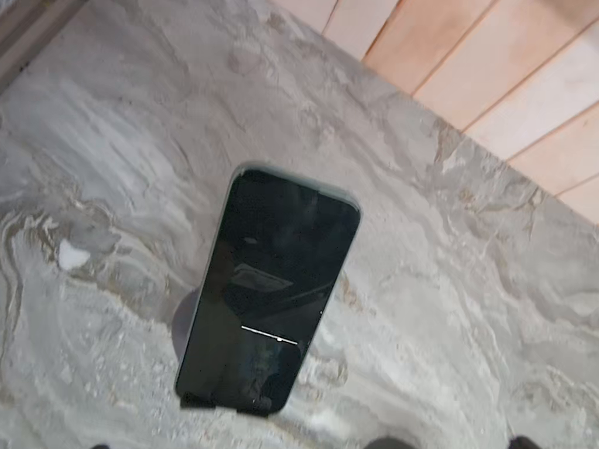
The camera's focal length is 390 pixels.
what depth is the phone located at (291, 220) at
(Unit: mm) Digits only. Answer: 204
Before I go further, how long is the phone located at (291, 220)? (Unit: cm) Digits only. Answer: 13.9
